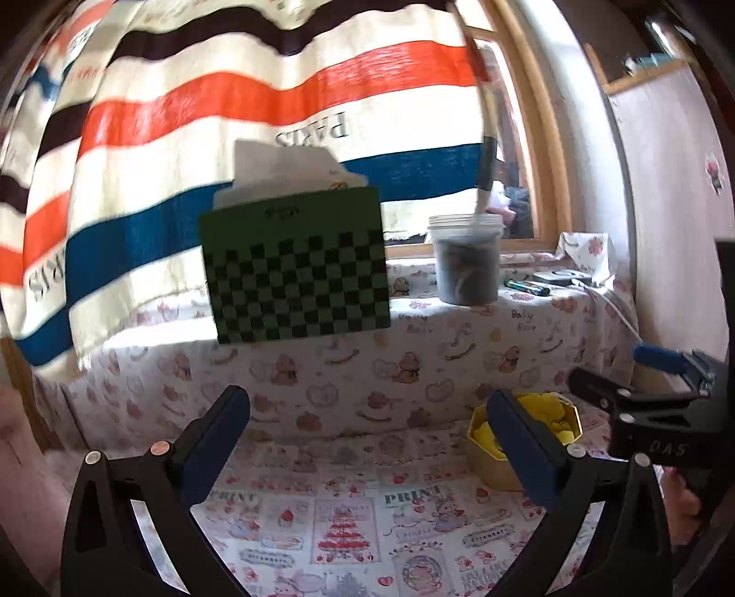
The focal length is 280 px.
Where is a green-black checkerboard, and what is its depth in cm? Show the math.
Position in the image: (304, 272)
Edges: (287, 197), (303, 337)
Size in pixels = sqrt((303 - 287)**2 + (337 - 197)**2) = 141 px
Real size ~ 12.9 cm
Depth = focal length * real size / size in pixels = 280 * 12.9 / 141 = 25.6 cm
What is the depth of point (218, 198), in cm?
23.8
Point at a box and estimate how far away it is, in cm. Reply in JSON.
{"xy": [496, 473], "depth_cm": 19.8}
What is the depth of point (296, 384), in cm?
29.6
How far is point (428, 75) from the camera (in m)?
0.235
